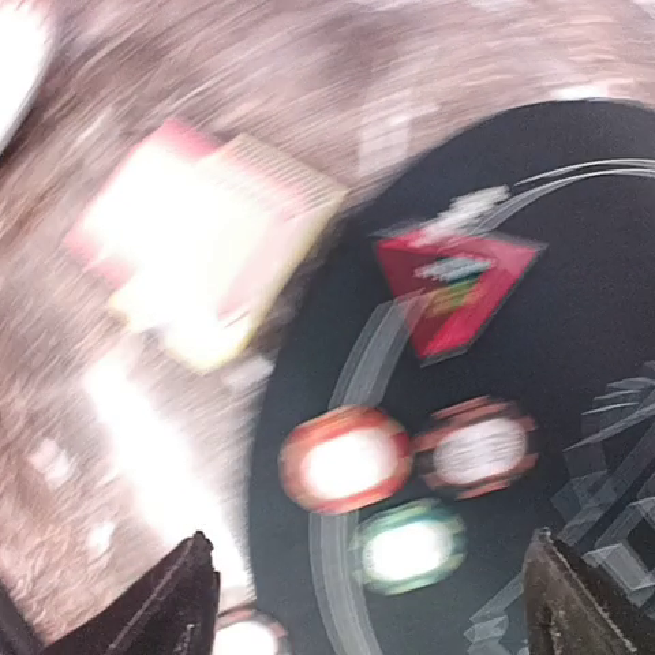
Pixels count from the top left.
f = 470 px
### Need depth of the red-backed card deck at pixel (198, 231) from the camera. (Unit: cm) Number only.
19.6

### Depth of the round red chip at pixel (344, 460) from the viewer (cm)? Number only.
19.4

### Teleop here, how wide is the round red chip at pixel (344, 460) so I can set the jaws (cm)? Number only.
4.4

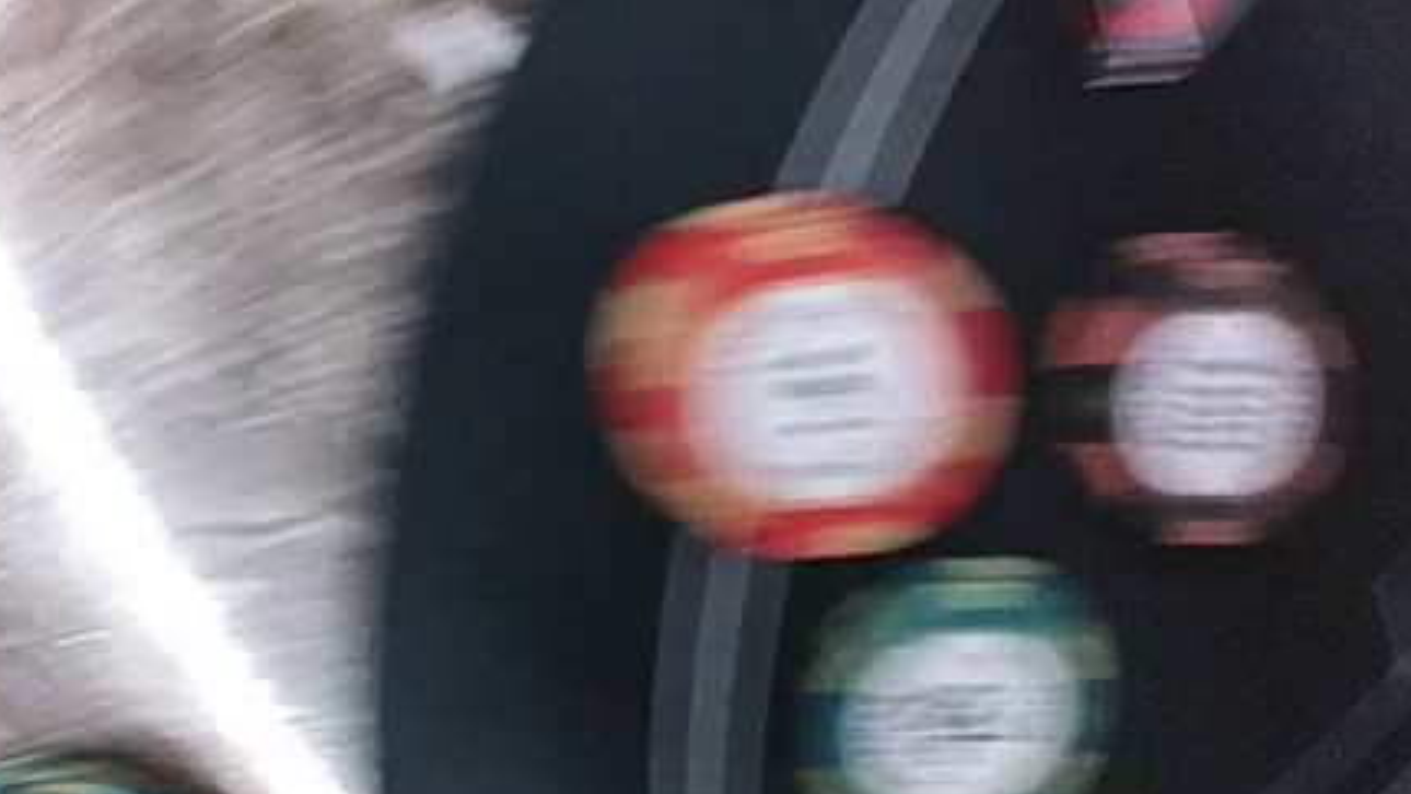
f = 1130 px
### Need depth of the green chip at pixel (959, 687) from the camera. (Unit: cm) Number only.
13.8

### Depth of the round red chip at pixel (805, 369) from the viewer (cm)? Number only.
12.6

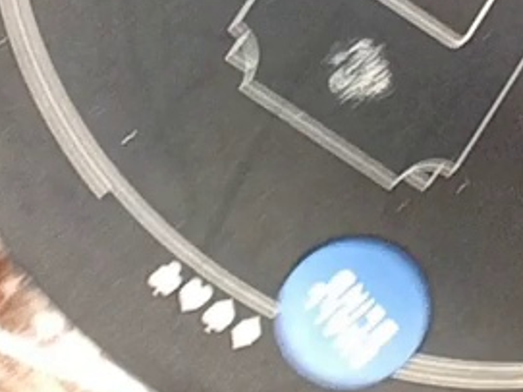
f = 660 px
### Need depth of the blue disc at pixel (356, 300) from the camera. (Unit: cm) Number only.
21.2

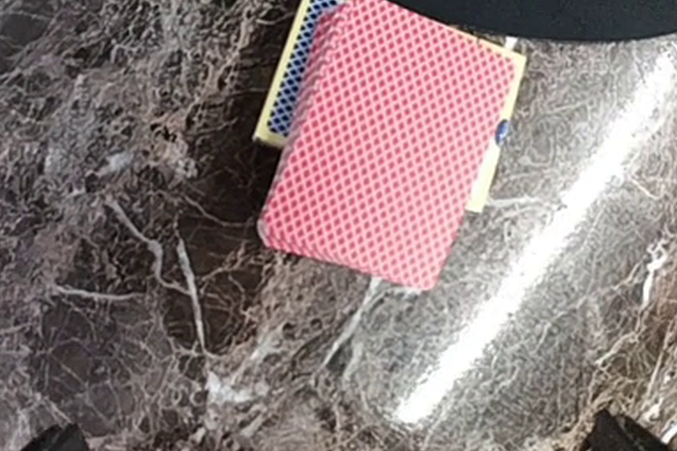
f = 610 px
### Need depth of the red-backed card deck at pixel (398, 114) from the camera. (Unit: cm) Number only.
20.6

